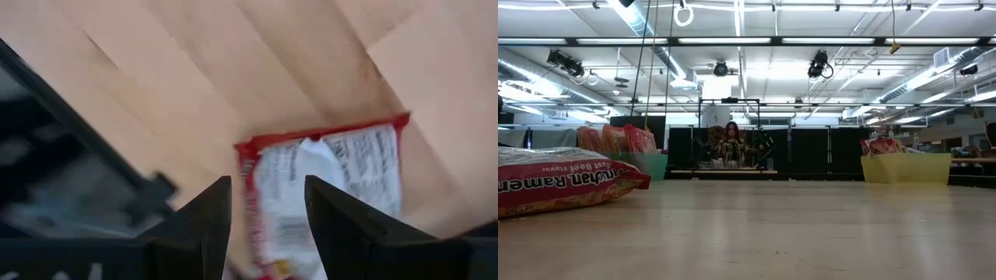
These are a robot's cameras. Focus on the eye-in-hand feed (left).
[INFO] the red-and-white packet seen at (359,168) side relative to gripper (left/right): Right
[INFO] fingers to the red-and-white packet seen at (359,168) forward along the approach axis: 4.8 centimeters
